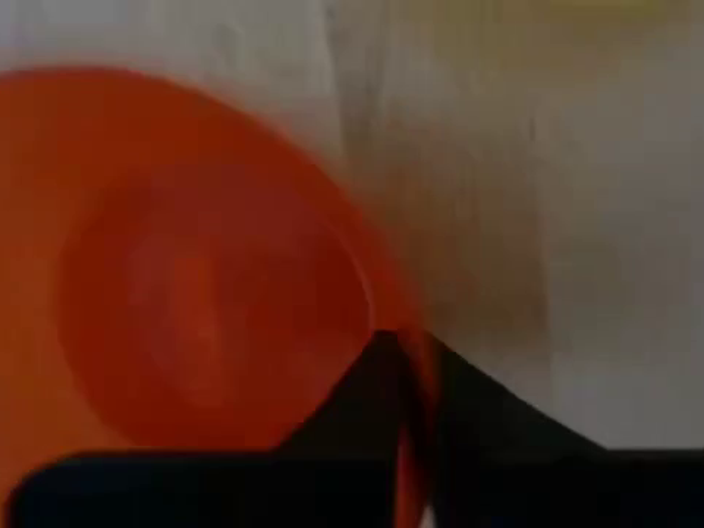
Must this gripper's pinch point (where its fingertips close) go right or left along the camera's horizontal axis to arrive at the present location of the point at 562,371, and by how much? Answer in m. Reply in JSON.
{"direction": "right", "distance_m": 0.044}

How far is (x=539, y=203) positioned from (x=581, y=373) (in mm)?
48

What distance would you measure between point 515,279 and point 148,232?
10.0 centimetres

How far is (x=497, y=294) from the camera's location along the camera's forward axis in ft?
0.404

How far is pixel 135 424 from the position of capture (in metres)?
0.143

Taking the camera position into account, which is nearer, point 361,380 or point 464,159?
point 361,380

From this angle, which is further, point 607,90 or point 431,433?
point 607,90

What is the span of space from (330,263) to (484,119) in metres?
0.053

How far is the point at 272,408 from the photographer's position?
137 millimetres

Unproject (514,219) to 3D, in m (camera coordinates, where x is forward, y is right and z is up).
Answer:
(0.119, 0.041, 0.011)

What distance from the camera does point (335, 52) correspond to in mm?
116

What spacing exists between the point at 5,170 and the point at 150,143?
0.041 meters

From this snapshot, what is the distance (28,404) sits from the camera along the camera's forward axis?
0.453 feet

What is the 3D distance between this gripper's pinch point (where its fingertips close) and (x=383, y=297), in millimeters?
21

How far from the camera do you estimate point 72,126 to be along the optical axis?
0.125m

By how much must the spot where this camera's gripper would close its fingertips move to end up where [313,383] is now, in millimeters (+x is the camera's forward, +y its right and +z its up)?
(25, -24, -14)

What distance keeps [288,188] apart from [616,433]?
0.112 meters

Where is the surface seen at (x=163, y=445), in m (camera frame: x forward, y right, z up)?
(0.143, -0.056, -0.054)

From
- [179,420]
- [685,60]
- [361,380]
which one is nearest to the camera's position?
[361,380]

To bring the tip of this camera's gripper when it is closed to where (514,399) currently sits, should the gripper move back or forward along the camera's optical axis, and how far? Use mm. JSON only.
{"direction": "back", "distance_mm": 39}

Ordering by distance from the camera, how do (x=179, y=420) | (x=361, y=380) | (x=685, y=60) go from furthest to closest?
1. (x=179, y=420)
2. (x=685, y=60)
3. (x=361, y=380)

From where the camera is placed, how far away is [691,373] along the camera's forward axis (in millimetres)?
122

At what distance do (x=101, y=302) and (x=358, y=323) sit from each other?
75mm

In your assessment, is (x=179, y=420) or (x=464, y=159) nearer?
(x=464, y=159)

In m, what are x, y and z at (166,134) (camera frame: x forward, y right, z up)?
(0.124, -0.048, 0.034)

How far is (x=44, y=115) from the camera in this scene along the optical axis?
12.5cm

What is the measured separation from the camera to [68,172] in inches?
5.11
